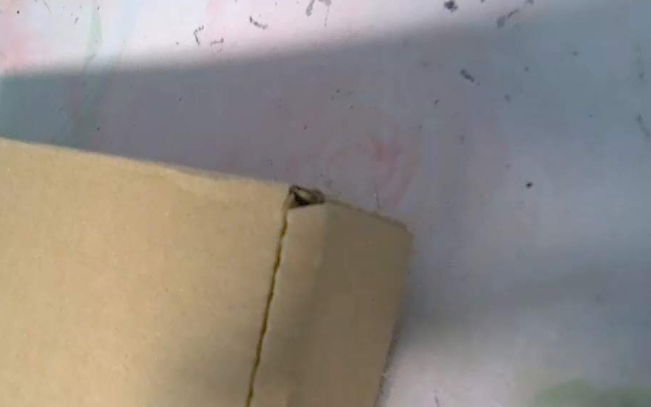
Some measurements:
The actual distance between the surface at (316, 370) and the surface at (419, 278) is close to 5.6 cm.
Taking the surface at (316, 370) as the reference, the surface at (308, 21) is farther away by 7.9 cm.
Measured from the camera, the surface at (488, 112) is 15.0 cm away.
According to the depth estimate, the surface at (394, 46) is 16.7 cm from the camera.
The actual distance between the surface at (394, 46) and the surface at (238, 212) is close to 8.5 cm.
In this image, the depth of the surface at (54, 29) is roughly 26.7 cm.
